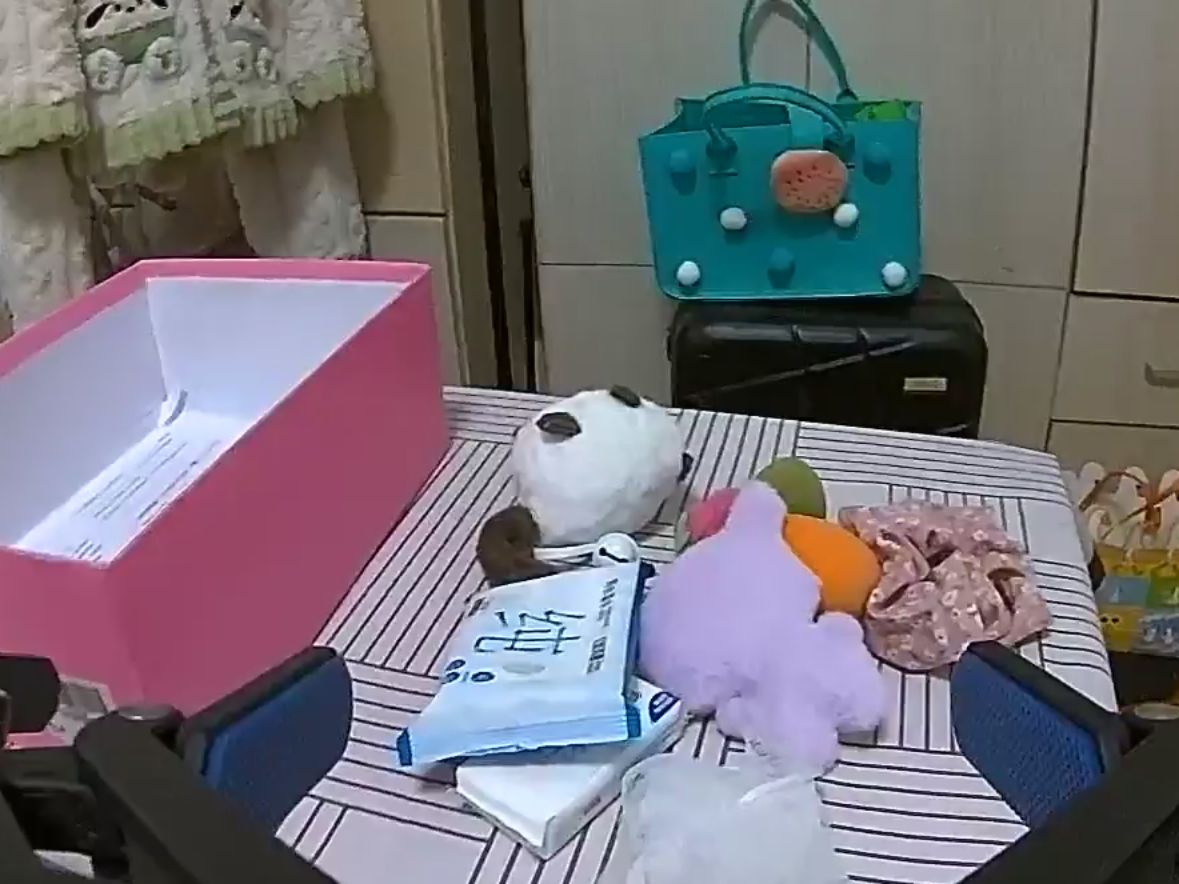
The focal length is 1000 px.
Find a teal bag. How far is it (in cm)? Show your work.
Position in the image: (778, 192)
Edges: (639, 140), (918, 140)
Span in pixels = 918 - 639 = 279 px
True span ~ 29.3 cm
Distance from the camera = focal length * true span / span in pixels = 1000 * 29.3 / 279 = 105.0 cm
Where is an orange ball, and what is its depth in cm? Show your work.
Position in the image: (844, 566)
Edges: (814, 518), (864, 611)
Span in pixels = sqrt((864 - 814)**2 + (611 - 518)**2) = 106 px
True span ~ 4.3 cm
Distance from the camera = focal length * true span / span in pixels = 1000 * 4.3 / 106 = 40.6 cm
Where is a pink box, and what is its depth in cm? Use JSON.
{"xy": [118, 439], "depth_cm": 53.5}
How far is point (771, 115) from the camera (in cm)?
105.0
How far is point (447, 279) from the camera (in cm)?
145.0
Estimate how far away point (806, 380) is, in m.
1.060
